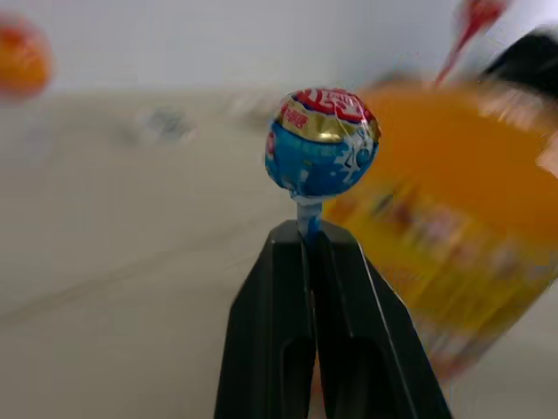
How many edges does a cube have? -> Twelve edges
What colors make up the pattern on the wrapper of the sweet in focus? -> The wrapper is red at the top, has a gold band in the middle, and is blue with white markings below.
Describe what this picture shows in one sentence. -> A wrapped lollipop stands upright between dark gripper fingers, with a blurry orange and yellow container and a pale surface behind it.
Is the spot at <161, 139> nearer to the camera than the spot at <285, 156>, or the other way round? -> The spot at <285, 156>
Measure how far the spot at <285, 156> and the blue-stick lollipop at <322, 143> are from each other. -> About 9 mm
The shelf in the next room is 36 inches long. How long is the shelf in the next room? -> The shelf is 36 inches long.
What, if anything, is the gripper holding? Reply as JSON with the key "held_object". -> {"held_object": "lollipop"}
